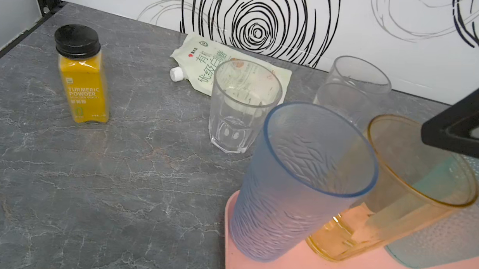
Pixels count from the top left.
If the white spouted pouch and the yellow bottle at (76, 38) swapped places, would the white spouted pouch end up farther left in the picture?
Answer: yes
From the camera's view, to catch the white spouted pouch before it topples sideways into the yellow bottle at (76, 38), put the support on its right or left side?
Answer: left
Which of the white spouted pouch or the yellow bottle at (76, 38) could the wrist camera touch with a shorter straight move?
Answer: the yellow bottle
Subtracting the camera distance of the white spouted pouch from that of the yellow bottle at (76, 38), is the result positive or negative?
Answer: negative
